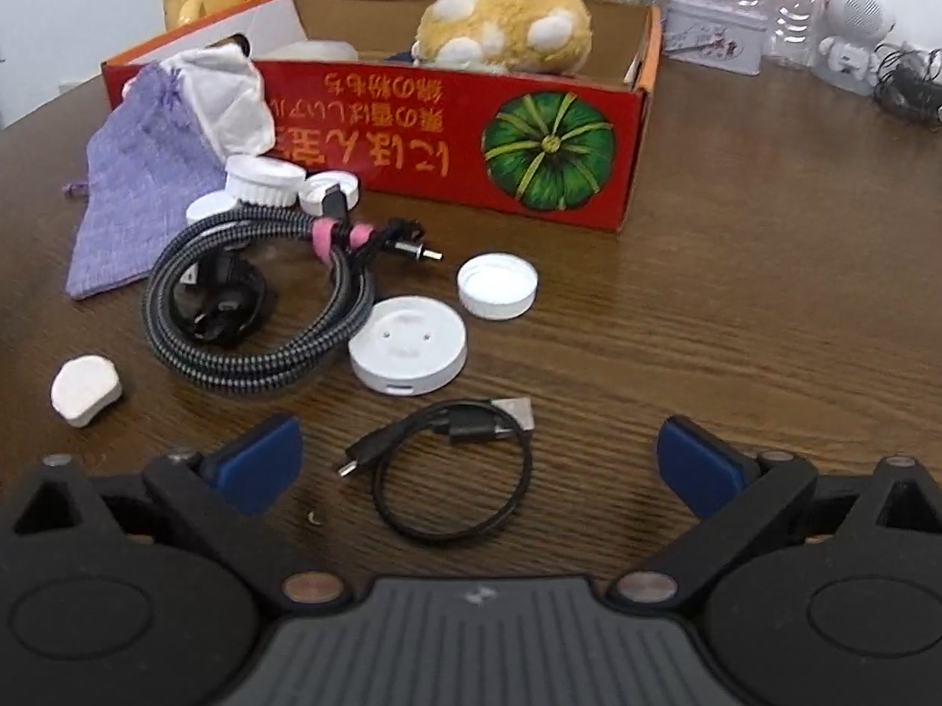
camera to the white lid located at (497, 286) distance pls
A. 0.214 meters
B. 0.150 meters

A. 0.214 meters

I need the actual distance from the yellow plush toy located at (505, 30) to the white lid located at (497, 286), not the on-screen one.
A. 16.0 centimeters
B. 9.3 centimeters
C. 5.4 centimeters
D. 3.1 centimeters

A. 16.0 centimeters

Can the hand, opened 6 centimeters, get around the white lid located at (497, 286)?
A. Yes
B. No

A. Yes

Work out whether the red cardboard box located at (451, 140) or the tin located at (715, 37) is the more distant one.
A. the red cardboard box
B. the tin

B. the tin

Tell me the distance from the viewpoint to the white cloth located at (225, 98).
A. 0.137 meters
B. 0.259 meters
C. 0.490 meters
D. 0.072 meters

B. 0.259 meters

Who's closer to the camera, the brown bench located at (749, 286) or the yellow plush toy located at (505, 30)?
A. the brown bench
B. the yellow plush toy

A. the brown bench

